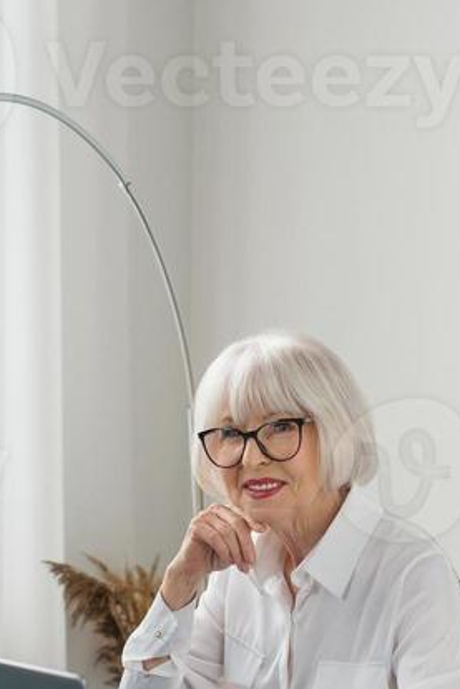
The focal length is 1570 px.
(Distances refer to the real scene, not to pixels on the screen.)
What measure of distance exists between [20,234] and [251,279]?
61 cm

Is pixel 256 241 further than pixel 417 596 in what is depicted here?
Yes

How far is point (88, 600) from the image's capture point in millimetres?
3457

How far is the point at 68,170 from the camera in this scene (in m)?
3.59

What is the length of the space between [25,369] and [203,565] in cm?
148

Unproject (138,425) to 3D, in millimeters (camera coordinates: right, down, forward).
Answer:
(-222, 198, 3813)

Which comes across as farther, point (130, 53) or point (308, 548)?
point (130, 53)

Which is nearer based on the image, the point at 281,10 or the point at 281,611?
the point at 281,611

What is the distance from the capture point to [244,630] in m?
2.11

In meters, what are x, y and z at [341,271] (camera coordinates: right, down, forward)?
(0.25, -0.16, 3.52)

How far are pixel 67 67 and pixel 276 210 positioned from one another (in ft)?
1.87

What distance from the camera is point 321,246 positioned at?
3.57m

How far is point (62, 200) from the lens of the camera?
11.7ft

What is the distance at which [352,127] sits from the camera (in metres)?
3.49

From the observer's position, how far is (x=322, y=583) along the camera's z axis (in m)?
1.97

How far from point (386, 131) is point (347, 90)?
0.53 feet

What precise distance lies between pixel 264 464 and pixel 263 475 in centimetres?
2

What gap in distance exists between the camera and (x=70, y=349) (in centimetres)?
361

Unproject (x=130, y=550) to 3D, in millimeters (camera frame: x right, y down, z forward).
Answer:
(-239, 493, 3730)

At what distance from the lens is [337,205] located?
3525 mm

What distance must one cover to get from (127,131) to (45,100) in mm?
287
